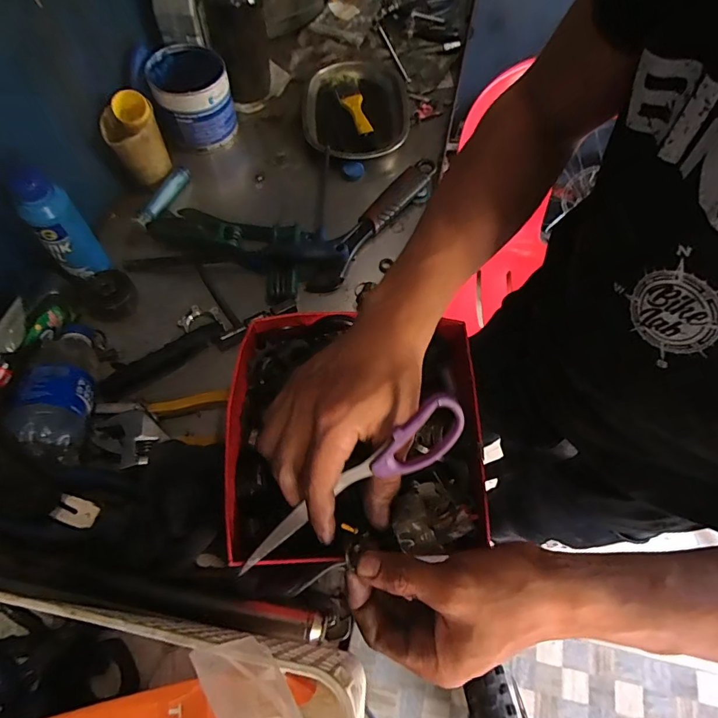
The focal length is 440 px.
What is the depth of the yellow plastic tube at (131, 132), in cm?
56.0
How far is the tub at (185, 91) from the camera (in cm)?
61.1
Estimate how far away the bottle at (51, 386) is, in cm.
44.1
